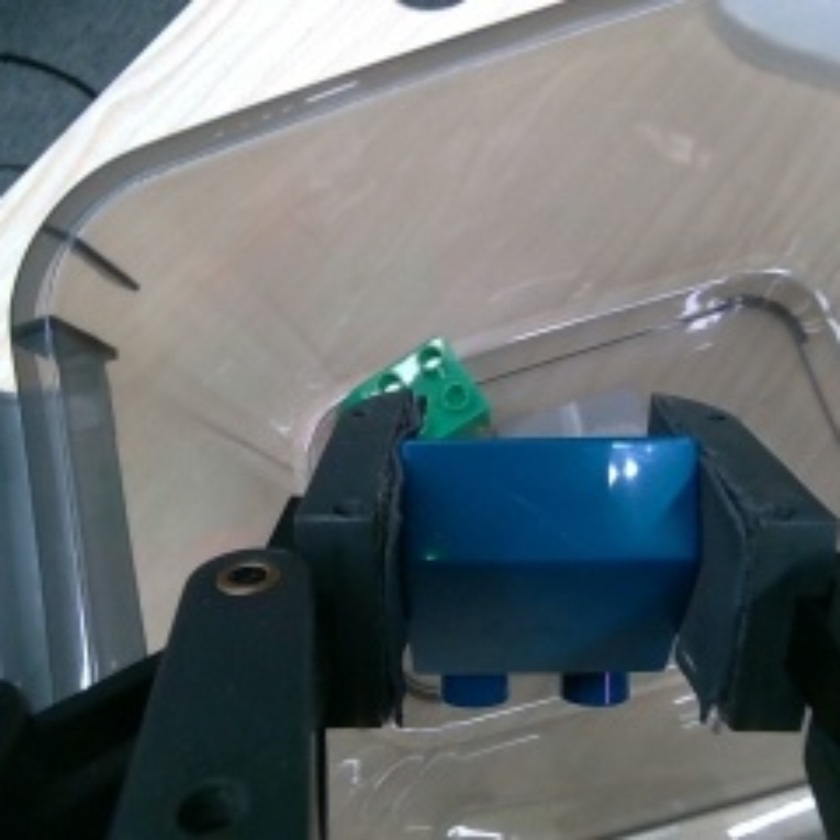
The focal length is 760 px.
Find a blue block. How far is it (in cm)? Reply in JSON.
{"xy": [547, 523], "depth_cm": 8.9}
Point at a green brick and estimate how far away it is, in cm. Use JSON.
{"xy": [428, 372], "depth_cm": 25.1}
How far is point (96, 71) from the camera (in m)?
1.160
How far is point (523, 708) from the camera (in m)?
0.246
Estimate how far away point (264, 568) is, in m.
0.074
